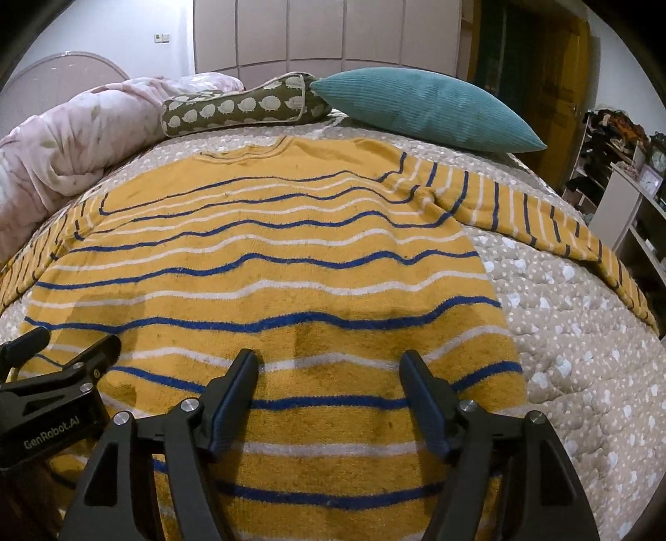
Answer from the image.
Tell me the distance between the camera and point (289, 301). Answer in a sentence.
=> Its depth is about 0.126 metres.
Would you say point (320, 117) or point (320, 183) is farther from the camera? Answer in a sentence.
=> The farther one is point (320, 117).
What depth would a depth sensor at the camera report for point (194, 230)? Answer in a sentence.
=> The depth is 0.175 metres.
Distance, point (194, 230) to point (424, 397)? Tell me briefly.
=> Straight line: 0.186 metres.
